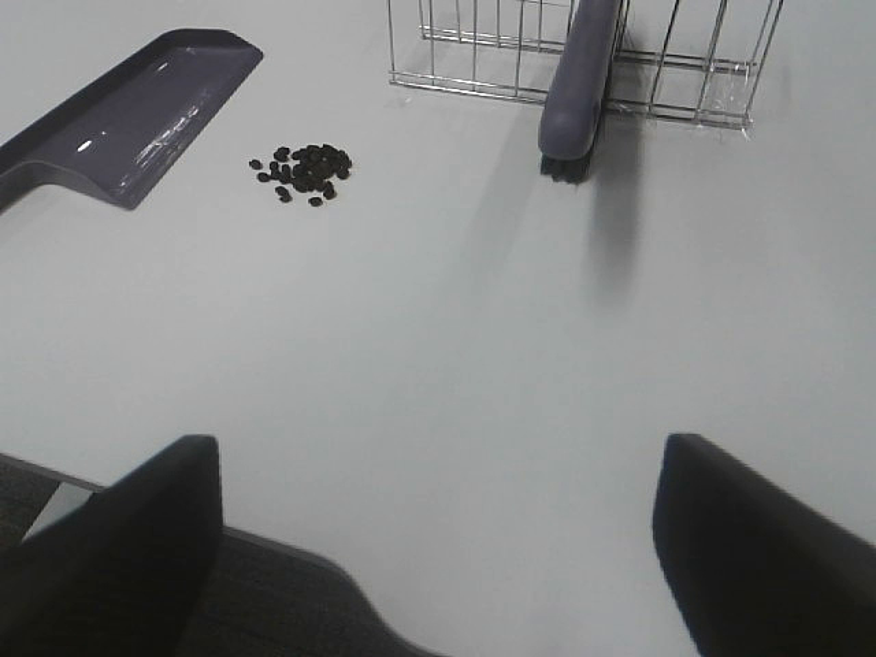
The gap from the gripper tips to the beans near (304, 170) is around 441 millimetres.
